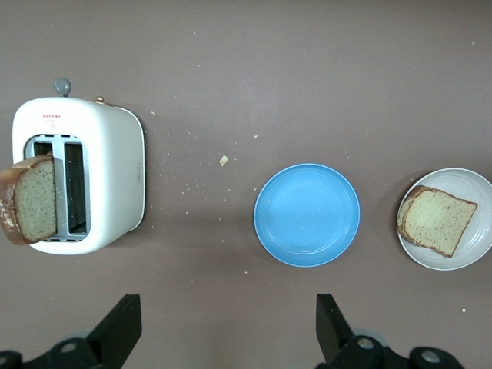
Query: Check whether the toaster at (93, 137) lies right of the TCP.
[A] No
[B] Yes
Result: [A] No
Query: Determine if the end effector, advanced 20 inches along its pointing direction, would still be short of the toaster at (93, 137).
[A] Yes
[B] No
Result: [B] No
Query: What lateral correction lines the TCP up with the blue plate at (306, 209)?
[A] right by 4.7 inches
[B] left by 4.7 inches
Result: [A] right by 4.7 inches
